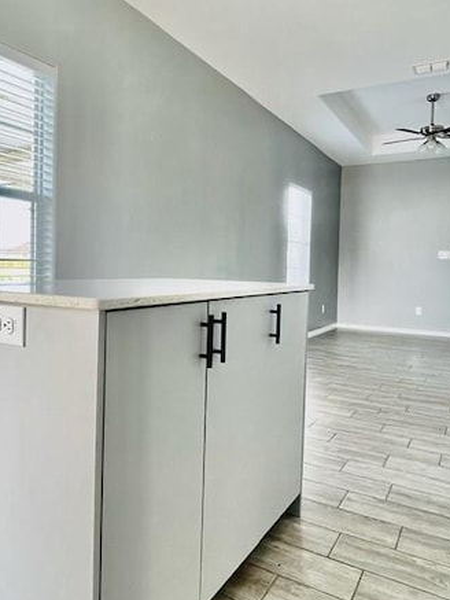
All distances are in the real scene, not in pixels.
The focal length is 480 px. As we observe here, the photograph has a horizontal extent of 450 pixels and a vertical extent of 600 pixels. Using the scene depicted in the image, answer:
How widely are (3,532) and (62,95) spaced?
2.54m

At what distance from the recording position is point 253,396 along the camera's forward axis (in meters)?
1.58

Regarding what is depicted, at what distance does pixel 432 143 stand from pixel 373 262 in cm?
236

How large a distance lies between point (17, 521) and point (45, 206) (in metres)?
2.14

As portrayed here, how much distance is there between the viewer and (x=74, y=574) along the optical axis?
916 mm

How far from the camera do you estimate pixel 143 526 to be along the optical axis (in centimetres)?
105

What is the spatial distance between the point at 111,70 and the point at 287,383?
2499 millimetres

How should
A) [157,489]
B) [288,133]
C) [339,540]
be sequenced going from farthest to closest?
[288,133]
[339,540]
[157,489]

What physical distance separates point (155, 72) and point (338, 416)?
287 centimetres

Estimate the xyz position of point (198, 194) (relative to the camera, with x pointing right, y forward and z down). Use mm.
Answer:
(-265, 4284, -959)

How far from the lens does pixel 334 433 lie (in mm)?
3138

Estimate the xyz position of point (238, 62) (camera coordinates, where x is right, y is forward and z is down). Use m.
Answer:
(0.09, 4.31, -2.16)

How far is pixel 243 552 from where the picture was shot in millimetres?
1588

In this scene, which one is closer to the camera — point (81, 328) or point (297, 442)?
point (81, 328)

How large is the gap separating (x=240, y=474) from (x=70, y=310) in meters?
0.89

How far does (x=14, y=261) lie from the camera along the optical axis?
2.59 meters

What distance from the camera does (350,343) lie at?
6.88m

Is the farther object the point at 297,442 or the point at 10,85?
the point at 10,85

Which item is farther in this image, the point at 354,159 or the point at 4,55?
the point at 354,159

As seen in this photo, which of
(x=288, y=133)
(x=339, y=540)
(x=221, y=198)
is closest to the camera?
(x=339, y=540)

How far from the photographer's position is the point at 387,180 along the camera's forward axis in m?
8.24

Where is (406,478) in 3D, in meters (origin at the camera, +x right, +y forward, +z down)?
(0.87, 2.54, 0.87)

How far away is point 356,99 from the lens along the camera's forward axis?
20.1ft
